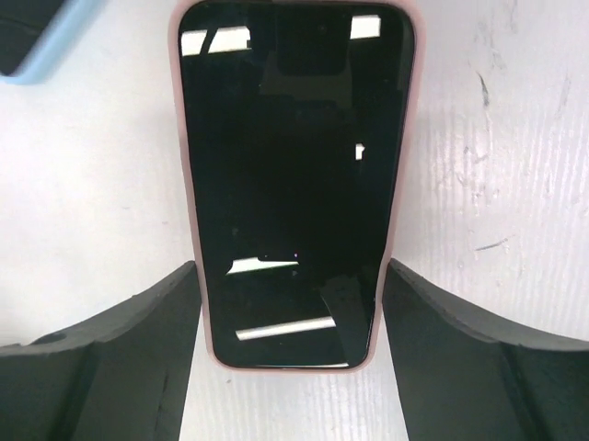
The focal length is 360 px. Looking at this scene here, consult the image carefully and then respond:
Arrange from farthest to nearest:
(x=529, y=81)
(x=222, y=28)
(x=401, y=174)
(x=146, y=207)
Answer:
(x=146, y=207) → (x=529, y=81) → (x=401, y=174) → (x=222, y=28)

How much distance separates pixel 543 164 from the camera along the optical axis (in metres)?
0.15

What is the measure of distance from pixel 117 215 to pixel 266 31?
5.37 inches

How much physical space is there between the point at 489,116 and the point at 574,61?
0.03 metres

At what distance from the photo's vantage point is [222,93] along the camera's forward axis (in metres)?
0.11

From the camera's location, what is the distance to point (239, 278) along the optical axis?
0.14 meters

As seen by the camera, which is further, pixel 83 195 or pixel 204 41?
pixel 83 195

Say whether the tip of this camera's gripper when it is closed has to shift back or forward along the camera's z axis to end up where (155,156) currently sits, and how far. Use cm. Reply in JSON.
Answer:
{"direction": "forward", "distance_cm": 3.0}

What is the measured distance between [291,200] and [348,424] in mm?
152

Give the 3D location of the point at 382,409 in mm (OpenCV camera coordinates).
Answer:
(48, 103, 198)

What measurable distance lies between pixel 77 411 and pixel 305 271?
0.279ft

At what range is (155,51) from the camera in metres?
0.16

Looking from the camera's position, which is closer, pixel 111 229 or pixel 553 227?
pixel 553 227

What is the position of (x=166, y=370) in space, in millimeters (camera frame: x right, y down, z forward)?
(-38, 42, 103)

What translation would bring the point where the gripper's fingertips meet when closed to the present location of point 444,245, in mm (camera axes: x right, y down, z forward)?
(71, -8, 17)

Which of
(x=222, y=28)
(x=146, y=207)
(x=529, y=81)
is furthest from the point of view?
(x=146, y=207)

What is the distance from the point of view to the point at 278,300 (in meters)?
0.14

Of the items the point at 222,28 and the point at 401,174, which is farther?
the point at 401,174

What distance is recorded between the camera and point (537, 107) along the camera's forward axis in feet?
0.47

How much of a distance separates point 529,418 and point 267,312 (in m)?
0.10

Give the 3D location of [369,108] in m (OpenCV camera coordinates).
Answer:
(0.023, -0.036, 0.110)

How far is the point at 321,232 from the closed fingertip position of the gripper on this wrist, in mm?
28

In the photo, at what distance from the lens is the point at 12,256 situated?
0.21 meters

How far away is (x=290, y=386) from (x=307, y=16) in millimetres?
184

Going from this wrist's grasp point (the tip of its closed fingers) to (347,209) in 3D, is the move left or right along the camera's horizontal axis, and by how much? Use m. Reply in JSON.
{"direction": "right", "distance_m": 0.019}

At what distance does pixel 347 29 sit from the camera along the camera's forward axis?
0.10 metres

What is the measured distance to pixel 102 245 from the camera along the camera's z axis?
200 mm
